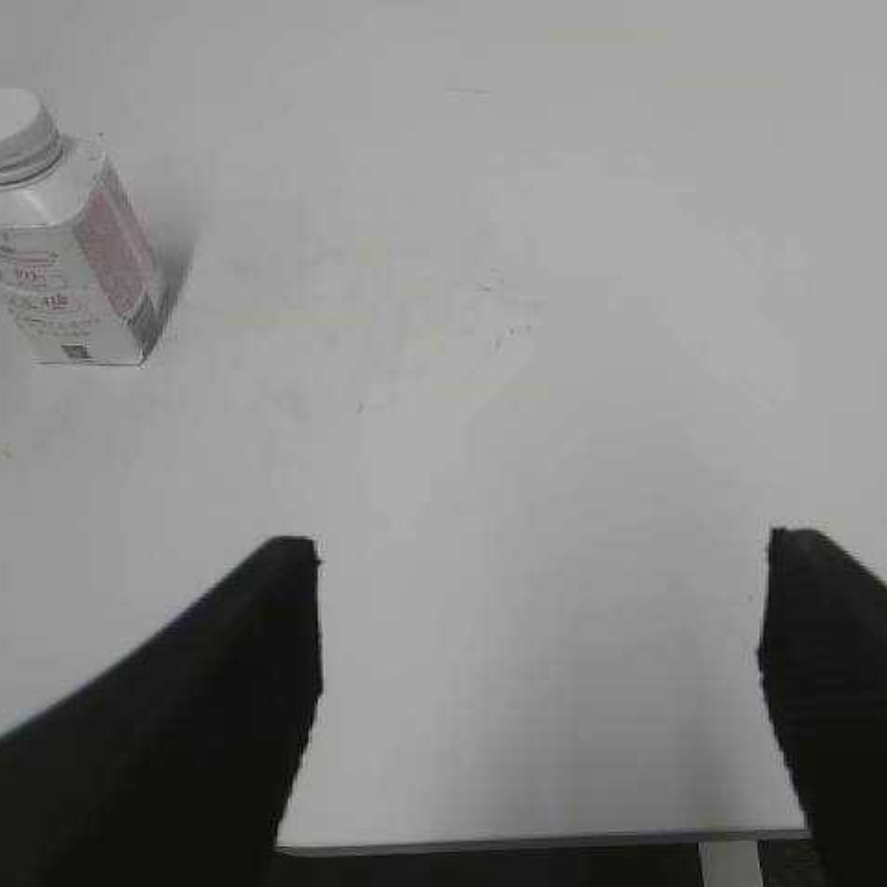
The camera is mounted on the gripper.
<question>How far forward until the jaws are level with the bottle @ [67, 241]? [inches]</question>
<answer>about 11.2 in</answer>
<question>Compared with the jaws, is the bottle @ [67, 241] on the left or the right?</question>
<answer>left</answer>
